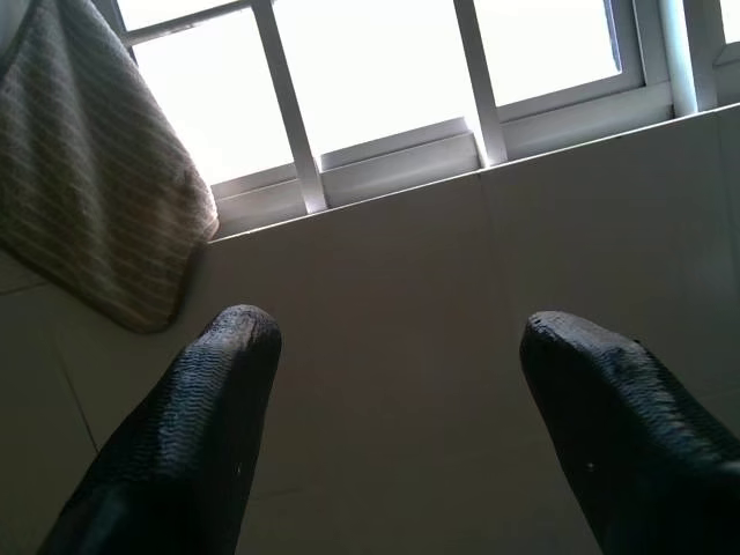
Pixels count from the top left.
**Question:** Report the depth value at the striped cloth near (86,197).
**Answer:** Around 0.369 m.

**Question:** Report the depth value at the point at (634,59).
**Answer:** Around 0.437 m.

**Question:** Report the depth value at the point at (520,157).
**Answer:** Around 0.442 m.

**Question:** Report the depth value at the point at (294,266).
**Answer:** Around 0.382 m.

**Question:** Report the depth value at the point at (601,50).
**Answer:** Around 0.443 m.

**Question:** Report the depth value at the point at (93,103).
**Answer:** Around 0.382 m.

